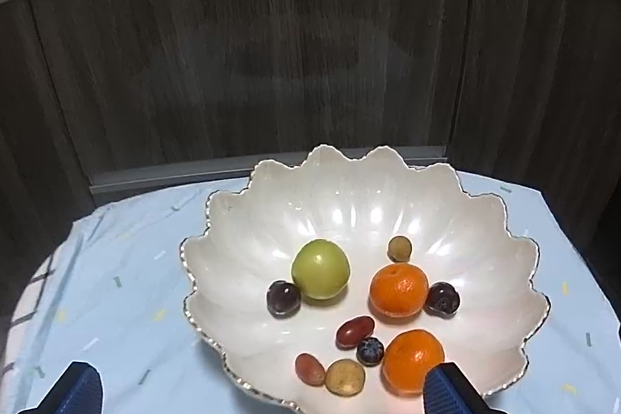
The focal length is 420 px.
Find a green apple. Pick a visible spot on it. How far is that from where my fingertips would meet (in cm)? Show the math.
Where the fingertips would meet: pixel (261, 360), depth ≈ 13.1 cm
Green apple: pixel (321, 269), depth ≈ 32.9 cm
Forward = object depth - fingertip depth = 32.9 - 13.1 = 19.8 cm
Right of the fingertips ≈ 4.7 cm
Down from the fingertips ≈ -2.0 cm
Straight-line distance = √(forward² + right² + down²) = √(19.8² + 4.7² + (-2.0)²) = 20.4 cm
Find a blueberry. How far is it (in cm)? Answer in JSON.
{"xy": [371, 351], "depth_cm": 30.1}
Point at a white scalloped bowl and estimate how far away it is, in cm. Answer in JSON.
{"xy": [371, 195], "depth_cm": 40.5}
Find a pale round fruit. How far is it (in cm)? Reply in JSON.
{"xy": [399, 249], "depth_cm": 37.1}
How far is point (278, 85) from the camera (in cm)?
55.1
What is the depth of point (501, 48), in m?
0.500
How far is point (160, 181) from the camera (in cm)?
63.5
